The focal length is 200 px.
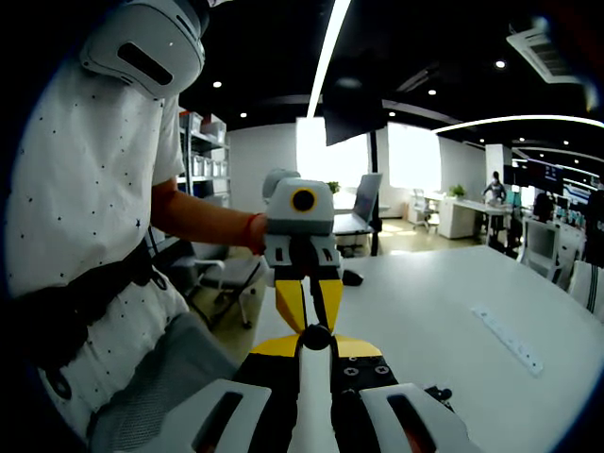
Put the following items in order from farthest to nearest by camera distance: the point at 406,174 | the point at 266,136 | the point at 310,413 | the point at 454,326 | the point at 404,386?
the point at 406,174
the point at 266,136
the point at 454,326
the point at 310,413
the point at 404,386

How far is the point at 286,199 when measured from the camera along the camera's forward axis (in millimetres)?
213

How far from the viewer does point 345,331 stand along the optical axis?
41.8cm

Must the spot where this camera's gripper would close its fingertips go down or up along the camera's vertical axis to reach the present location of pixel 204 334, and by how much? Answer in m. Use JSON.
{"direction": "down", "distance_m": 0.095}

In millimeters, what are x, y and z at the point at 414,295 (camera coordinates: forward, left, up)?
(523, -309, -163)

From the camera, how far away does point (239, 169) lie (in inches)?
167.08

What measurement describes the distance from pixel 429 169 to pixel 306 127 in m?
3.35

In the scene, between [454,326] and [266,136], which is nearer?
[454,326]

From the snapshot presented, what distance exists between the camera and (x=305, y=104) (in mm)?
3907

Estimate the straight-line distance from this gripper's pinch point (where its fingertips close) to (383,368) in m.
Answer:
0.07

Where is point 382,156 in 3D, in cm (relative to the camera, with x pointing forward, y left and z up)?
(435.3, -175.7, 206.8)

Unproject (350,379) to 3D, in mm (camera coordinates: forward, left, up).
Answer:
(63, -15, -53)

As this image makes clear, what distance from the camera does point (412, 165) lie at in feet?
14.40

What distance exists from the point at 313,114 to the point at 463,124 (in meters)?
3.75

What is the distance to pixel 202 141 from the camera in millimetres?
2128

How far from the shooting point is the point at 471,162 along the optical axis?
4.25 meters

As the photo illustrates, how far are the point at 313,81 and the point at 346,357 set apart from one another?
4.08 meters

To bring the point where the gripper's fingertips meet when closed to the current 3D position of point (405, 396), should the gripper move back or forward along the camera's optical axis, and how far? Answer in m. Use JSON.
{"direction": "back", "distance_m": 0.080}

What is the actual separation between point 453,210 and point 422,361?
3.85m

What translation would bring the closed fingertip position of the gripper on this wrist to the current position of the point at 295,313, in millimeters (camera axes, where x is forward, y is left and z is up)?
(38, 17, -1)

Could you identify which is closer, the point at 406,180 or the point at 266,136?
the point at 266,136

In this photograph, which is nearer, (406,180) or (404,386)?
(404,386)

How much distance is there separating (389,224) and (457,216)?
1649 millimetres

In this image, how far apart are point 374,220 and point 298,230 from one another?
82.0cm

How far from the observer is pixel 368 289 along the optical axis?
0.58 metres

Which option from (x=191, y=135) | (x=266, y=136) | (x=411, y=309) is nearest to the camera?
(x=411, y=309)

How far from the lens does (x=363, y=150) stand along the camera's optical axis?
4.17 meters
